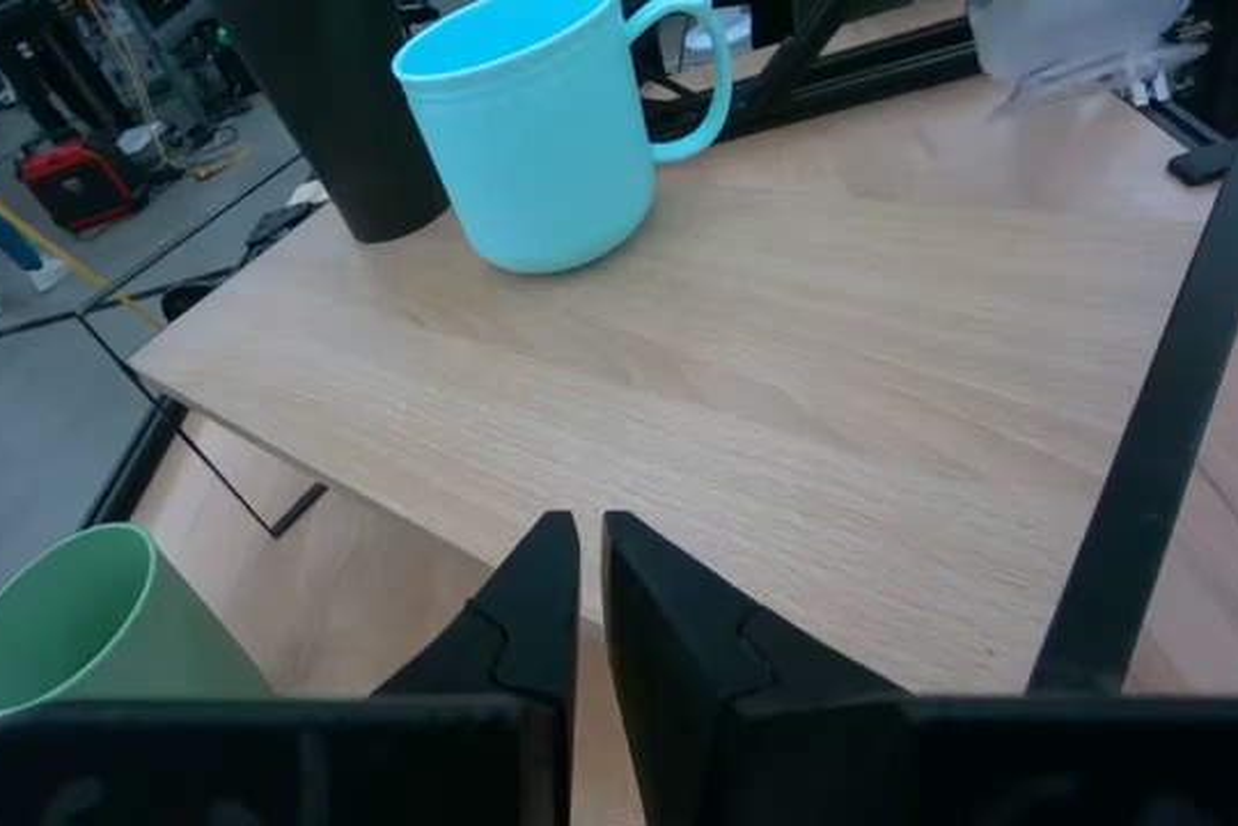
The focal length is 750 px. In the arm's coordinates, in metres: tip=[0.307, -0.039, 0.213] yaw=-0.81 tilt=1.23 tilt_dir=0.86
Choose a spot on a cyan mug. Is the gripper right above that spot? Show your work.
Cyan mug: at (512, 72)
Where the gripper would land: (669, 769)
Offset right in the picture ~ -0.007 m
Offset up in the picture ~ 0.187 m
Picture right, in the arm's axes = (cos(yaw), sin(yaw)) = (cos(-0.81), sin(-0.81)) = (0.689, -0.724)
Picture up, in the arm's axes = (-sin(yaw), cos(yaw)) = (0.724, 0.689)
Move = offset right * picture right + offset up * picture up = -0.007 * (0.689, -0.724) + 0.187 * (0.724, 0.689) = (0.131, 0.134) m
Target = tip + move = (0.307, -0.039) + (0.131, 0.134) = (0.438, 0.095) m
Distance to move = sqrt(0.131**2 + 0.134**2) = 0.187 m
Lined up (within 0.02 m)? 0.187 >= 0.02, so no
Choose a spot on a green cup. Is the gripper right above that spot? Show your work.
Green cup: at (157, 645)
Where the gripper would land: (669, 769)
Offset right in the picture ~ -0.195 m
Offset up in the picture ~ 0.094 m
Picture right, in the arm's axes = (cos(yaw), sin(yaw)) = (cos(-0.81), sin(-0.81)) = (0.689, -0.724)
Picture up, in the arm's axes = (-sin(yaw), cos(yaw)) = (0.724, 0.689)
Move = offset right * picture right + offset up * picture up = -0.195 * (0.689, -0.724) + 0.094 * (0.724, 0.689) = (-0.066, 0.206) m
Target = tip + move = (0.307, -0.039) + (-0.066, 0.206) = (0.241, 0.167) m
Distance to move = sqrt((-0.066)**2 + 0.206**2) = 0.216 m
Lined up (within 0.02 m)? 0.216 >= 0.02, so no
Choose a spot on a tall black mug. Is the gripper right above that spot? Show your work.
Tall black mug: at (315, 44)
Where the gripper would land: (669, 769)
Offset right in the picture ~ -0.091 m
Offset up in the picture ~ 0.268 m
Picture right, in the arm's axes = (cos(yaw), sin(yaw)) = (cos(-0.81), sin(-0.81)) = (0.689, -0.724)
Picture up, in the arm's axes = (-sin(yaw), cos(yaw)) = (0.724, 0.689)
Move = offset right * picture right + offset up * picture up = -0.091 * (0.689, -0.724) + 0.268 * (0.724, 0.689) = (0.131, 0.251) m
Target = tip + move = (0.307, -0.039) + (0.131, 0.251) = (0.438, 0.212) m
Distance to move = sqrt(0.131**2 + 0.251**2) = 0.283 m
Lined up (within 0.02 m)? 0.283 >= 0.02, so no
